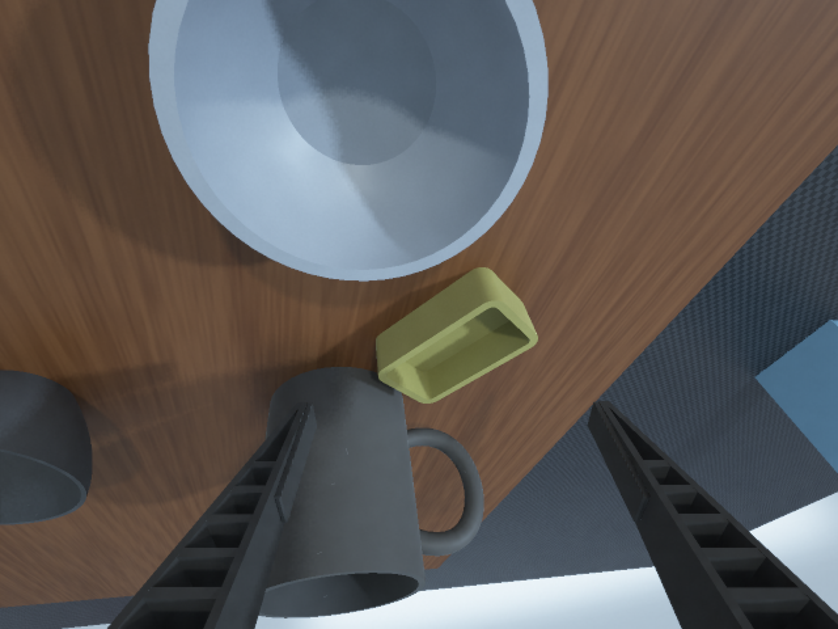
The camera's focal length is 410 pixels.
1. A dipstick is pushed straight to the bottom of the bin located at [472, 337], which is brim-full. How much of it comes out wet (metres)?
0.017 meters
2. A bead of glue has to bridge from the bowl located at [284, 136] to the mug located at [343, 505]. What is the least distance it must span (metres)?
0.089 meters
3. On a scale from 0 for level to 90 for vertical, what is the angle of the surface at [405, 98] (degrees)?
0 degrees
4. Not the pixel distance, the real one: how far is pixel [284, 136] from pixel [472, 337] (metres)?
0.123 meters
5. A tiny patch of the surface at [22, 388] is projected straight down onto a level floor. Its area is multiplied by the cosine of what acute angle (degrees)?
59 degrees
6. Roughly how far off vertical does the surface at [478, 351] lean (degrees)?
0 degrees
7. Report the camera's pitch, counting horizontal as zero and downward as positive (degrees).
44 degrees
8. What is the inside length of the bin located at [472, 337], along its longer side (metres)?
0.061 meters
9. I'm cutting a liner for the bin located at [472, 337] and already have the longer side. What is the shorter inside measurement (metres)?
0.033 meters
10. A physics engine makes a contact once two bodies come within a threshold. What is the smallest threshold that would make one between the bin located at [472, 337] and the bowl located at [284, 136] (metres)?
0.042 meters
